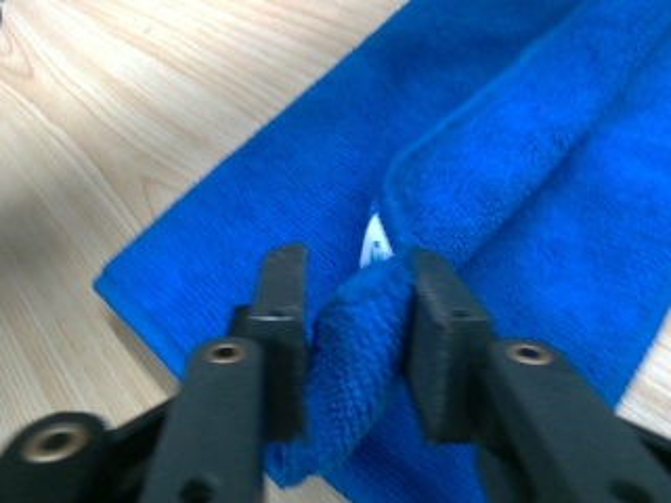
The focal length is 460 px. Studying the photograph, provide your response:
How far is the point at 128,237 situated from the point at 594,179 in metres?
0.17

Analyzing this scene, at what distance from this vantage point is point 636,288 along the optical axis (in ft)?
0.39

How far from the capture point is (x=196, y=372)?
0.204 feet

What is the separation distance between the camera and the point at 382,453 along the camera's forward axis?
0.09 metres

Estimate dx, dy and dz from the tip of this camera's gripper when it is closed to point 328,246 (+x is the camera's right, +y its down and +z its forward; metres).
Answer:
(-0.005, -0.008, 0.037)

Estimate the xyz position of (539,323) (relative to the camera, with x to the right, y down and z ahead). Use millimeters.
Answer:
(50, 18, 115)

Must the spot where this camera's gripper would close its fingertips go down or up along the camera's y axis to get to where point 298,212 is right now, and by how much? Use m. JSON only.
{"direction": "up", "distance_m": 0.020}

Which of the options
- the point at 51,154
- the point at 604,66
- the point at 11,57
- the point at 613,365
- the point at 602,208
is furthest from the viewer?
the point at 11,57

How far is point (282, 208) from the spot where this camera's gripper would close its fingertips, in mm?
56

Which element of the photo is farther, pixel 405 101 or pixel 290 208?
pixel 405 101

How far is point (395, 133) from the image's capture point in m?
0.17

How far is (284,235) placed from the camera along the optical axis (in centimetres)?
15.0

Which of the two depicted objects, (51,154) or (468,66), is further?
(51,154)

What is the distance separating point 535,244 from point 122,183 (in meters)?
0.17

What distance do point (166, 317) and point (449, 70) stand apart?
5.70 inches

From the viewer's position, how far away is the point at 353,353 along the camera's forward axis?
0.264ft

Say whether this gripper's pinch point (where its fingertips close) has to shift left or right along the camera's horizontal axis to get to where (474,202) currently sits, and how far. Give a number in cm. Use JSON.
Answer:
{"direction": "right", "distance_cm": 3.5}

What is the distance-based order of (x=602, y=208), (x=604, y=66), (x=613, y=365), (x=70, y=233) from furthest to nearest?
1. (x=70, y=233)
2. (x=604, y=66)
3. (x=602, y=208)
4. (x=613, y=365)

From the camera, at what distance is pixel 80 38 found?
28.1 cm

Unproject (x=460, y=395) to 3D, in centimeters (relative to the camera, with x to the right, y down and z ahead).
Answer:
(1.9, 2.2, 7.1)

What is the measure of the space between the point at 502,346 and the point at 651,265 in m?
0.08

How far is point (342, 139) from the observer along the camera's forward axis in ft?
0.59

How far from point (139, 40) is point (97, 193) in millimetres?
124

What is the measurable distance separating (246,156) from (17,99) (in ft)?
0.57

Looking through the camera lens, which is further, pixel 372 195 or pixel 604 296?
pixel 372 195

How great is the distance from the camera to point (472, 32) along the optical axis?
19.8 cm

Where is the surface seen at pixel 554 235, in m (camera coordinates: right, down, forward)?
(0.062, -0.005, 0.134)
